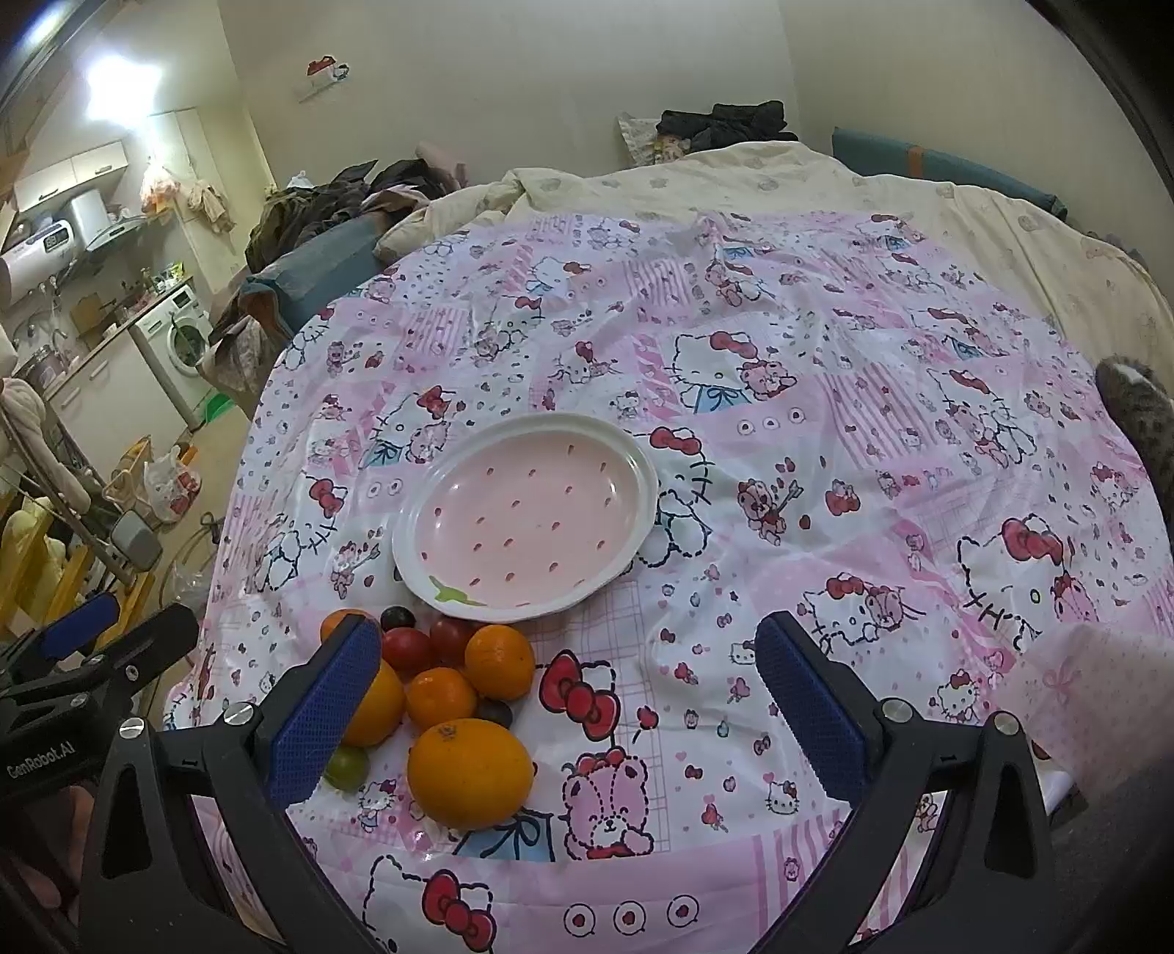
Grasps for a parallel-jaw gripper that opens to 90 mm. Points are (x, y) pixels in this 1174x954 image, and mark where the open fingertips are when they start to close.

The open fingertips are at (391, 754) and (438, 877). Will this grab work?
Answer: No

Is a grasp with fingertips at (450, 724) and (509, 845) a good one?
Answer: Yes

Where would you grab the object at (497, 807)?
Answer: [[427, 839], [526, 721]]

